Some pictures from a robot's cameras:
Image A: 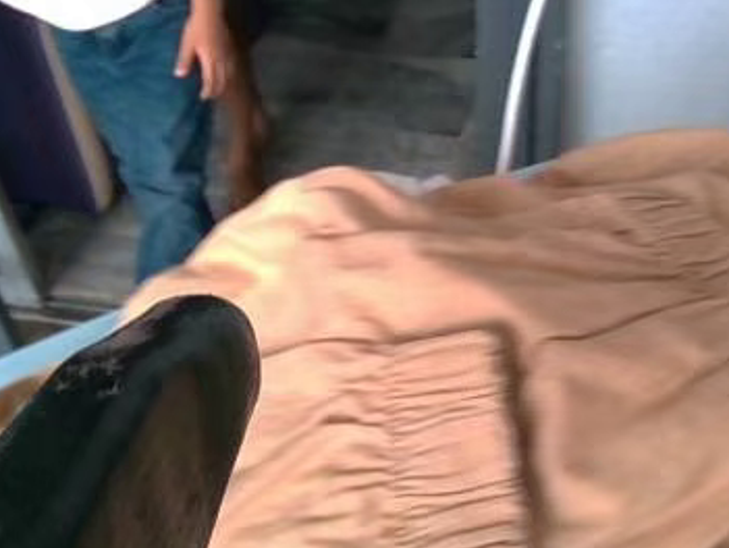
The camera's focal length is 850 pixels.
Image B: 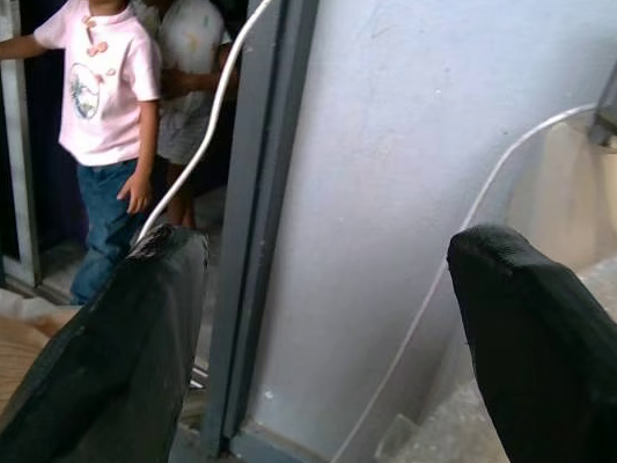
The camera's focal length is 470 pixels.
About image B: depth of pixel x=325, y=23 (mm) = 655
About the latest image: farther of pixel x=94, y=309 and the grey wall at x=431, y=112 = grey wall at x=431, y=112
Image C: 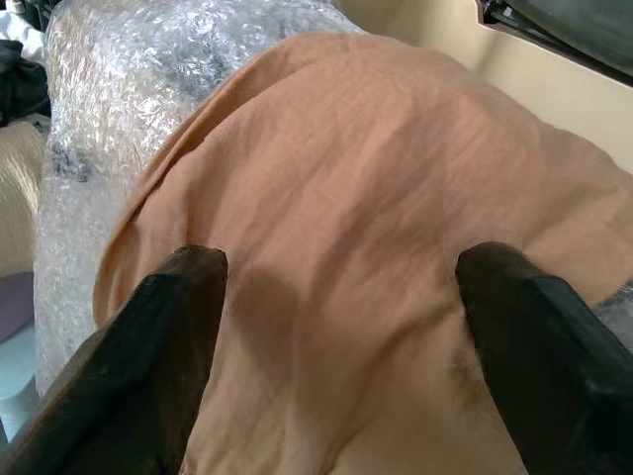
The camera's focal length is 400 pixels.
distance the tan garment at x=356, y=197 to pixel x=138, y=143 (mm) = 103
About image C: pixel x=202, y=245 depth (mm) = 105
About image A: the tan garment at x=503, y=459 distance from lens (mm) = 197
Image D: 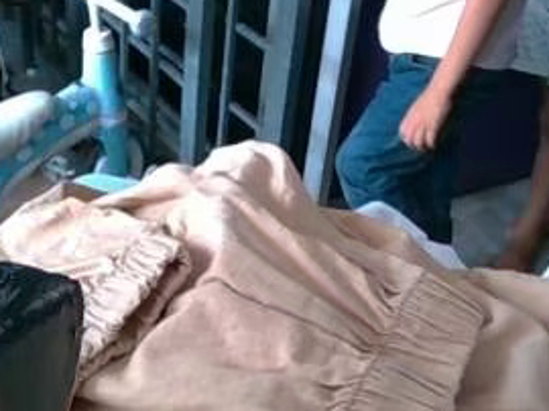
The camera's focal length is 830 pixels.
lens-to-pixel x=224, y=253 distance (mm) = 254
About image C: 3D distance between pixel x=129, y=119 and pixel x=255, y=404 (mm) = 125
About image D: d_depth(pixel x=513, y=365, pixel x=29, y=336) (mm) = 176
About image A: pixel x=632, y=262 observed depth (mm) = 245
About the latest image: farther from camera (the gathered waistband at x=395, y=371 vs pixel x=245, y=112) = pixel x=245, y=112
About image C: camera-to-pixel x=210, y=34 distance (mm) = 159
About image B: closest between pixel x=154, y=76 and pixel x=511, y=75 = pixel x=511, y=75
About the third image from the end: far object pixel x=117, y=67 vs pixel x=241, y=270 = pixel x=117, y=67
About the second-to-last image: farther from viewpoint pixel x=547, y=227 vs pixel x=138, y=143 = pixel x=138, y=143
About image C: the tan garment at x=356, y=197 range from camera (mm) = 103
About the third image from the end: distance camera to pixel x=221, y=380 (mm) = 938
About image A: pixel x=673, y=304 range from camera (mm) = 231
